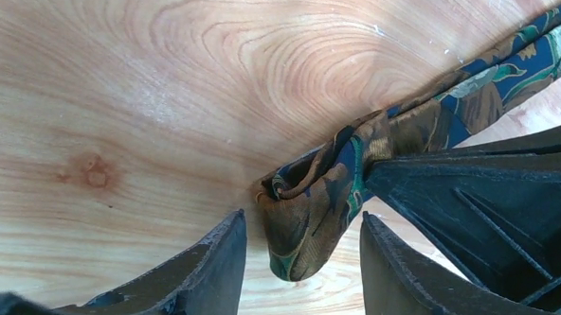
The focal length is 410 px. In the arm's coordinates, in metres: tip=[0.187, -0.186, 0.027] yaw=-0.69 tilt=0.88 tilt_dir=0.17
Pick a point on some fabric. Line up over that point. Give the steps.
Fabric: pixel (312, 194)
Spot straight below the gripper: (302, 222)
Error right in the image ~ 0.004 m
Error up in the image ~ 0.010 m
Image right, in the arm's axes = (cos(yaw), sin(yaw)) = (cos(-0.69), sin(-0.69)) = (0.771, -0.637)
Image up, in the arm's axes = (-sin(yaw), cos(yaw)) = (0.637, 0.771)
Move = error right * image right + error up * image up = 0.004 * (0.771, -0.637) + 0.010 * (0.637, 0.771) = (0.009, 0.005) m
New position = tip + move = (0.187, -0.186) + (0.009, 0.005) = (0.196, -0.181) m
Length of the move = sqrt(0.009**2 + 0.005**2) = 0.010 m
Lined up to begin with (within 0.02 m)? 0.010 < 0.02, so yes
